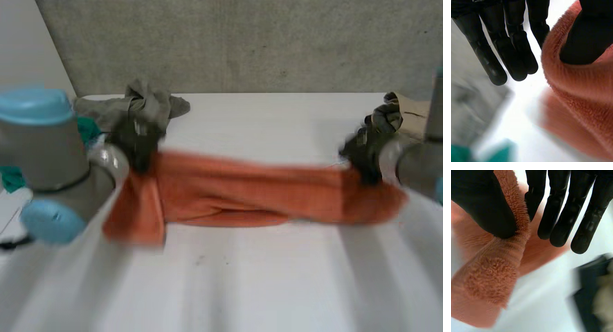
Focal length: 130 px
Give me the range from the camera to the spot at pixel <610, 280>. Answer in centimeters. 23.7 centimeters
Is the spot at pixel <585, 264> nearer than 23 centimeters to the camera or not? No
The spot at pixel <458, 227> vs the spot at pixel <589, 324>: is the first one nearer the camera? Yes
